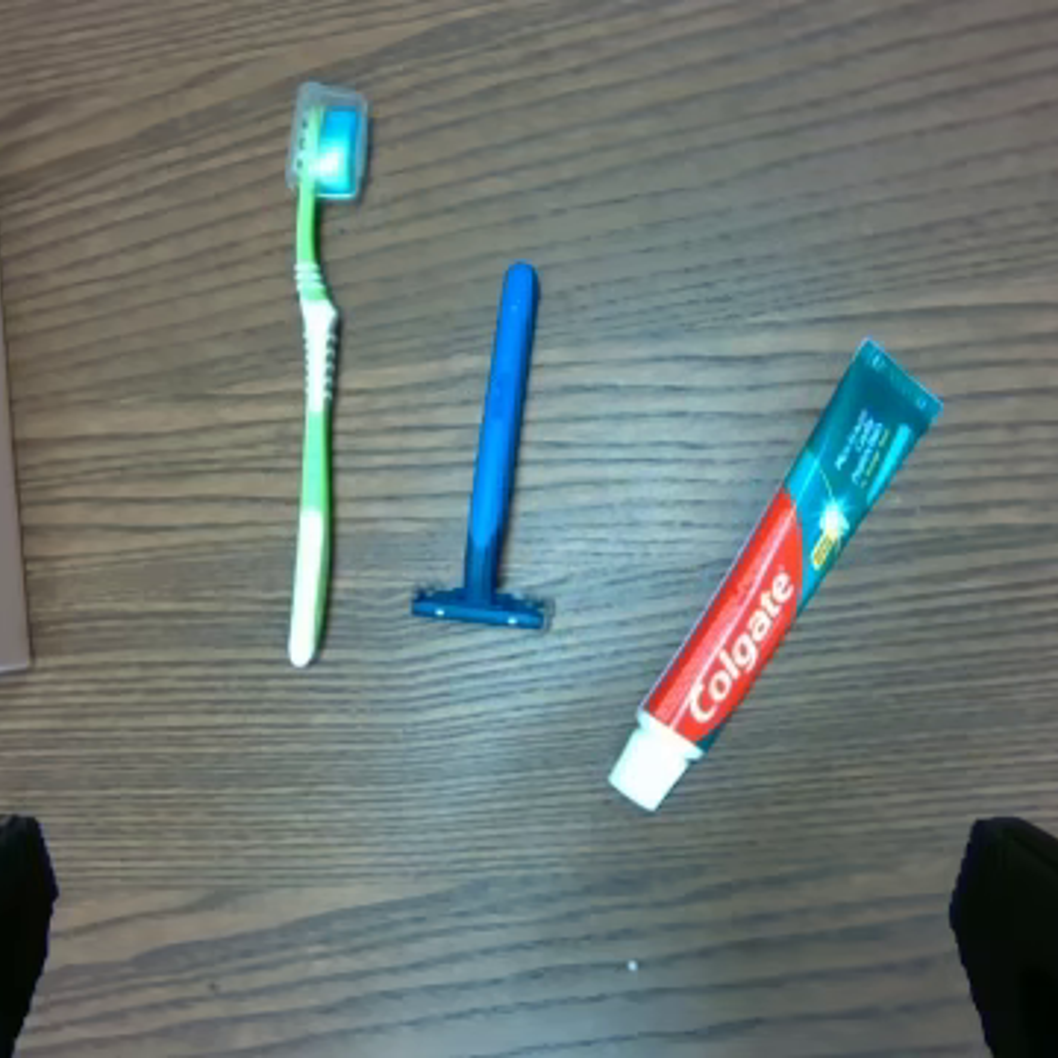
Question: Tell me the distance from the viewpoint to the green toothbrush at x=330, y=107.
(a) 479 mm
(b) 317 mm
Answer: b

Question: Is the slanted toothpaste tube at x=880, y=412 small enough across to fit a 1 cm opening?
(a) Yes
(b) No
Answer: b

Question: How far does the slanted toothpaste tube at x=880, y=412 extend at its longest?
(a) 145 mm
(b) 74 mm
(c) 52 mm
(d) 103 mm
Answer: a

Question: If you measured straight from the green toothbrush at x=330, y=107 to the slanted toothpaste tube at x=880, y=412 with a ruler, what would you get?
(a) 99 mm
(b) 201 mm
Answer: b

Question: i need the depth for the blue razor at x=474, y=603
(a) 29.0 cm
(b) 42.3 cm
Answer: a

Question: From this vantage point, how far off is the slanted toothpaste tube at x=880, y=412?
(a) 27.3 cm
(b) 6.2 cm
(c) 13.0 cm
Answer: a

